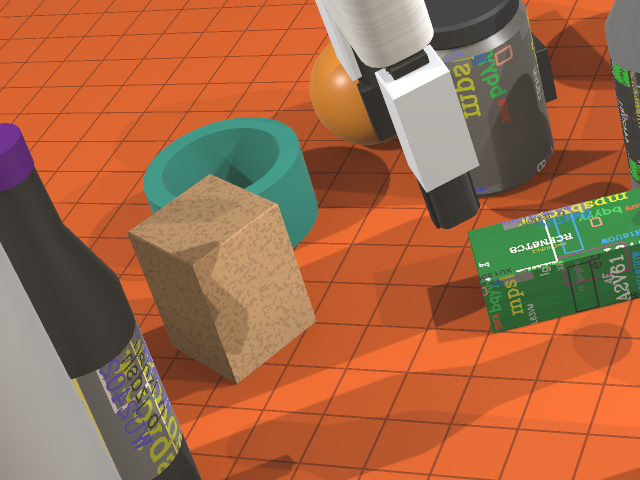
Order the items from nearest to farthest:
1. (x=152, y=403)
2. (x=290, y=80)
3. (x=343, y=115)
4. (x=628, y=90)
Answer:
(x=152, y=403)
(x=628, y=90)
(x=343, y=115)
(x=290, y=80)

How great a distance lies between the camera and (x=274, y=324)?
923mm

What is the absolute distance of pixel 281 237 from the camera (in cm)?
90.6

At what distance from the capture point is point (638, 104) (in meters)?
0.906

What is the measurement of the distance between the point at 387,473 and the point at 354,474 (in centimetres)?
1.7

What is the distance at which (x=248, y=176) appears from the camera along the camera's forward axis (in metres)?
1.068

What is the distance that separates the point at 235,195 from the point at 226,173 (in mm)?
155

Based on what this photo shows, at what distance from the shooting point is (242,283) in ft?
2.943

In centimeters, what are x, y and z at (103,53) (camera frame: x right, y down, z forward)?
(-16.9, -14.5, 128.3)

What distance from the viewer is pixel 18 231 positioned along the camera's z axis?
73.7cm

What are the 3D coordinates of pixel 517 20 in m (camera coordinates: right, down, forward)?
(0.114, -0.127, 0.952)

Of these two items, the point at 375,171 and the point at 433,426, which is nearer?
the point at 433,426

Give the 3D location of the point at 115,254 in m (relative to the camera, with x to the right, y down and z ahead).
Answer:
(-0.131, 0.009, 1.054)

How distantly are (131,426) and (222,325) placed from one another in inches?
4.66

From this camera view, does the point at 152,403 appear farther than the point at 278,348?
No

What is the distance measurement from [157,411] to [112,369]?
1.68 inches

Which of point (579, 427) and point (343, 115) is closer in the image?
point (579, 427)

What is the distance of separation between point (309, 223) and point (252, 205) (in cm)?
12.2

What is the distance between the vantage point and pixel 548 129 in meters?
1.002

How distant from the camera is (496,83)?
952 mm

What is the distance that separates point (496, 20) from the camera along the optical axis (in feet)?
3.072

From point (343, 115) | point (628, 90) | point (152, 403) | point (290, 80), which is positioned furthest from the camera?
point (290, 80)

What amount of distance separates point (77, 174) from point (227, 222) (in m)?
0.281
